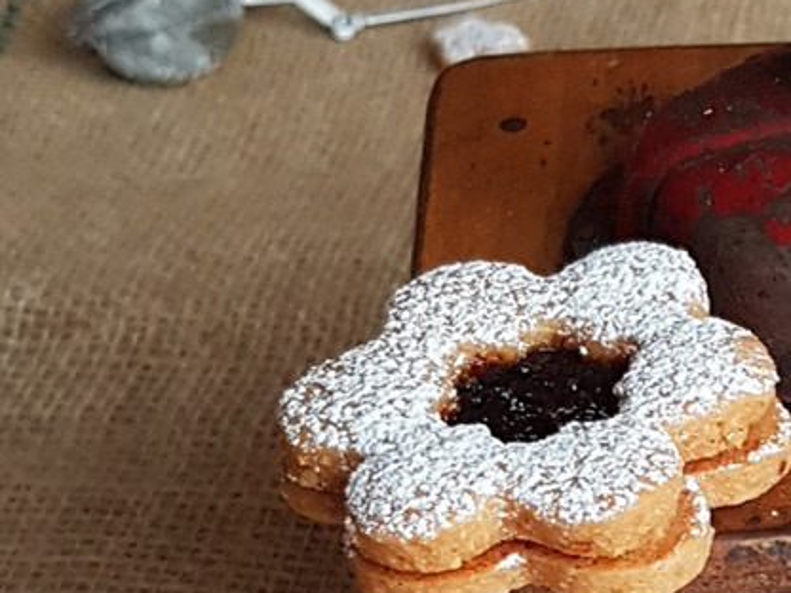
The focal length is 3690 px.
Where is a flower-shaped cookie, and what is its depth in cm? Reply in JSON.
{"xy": [537, 432], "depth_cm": 44.0}
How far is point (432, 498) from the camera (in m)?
0.42
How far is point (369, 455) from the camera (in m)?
0.43
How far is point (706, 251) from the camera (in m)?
0.46
